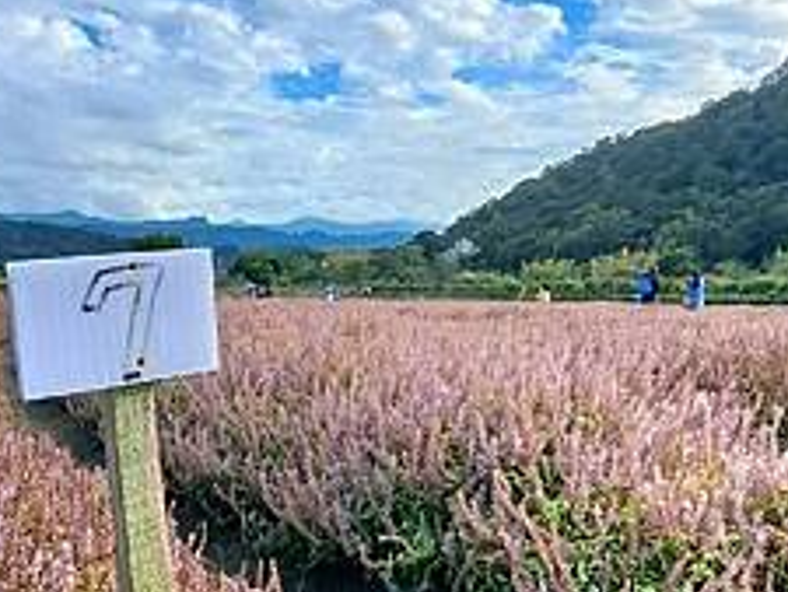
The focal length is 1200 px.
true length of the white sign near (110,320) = 0.193 m
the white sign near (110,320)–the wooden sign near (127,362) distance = 0.046 m
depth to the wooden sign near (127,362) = 1.186 m
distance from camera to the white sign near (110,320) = 1.172 m
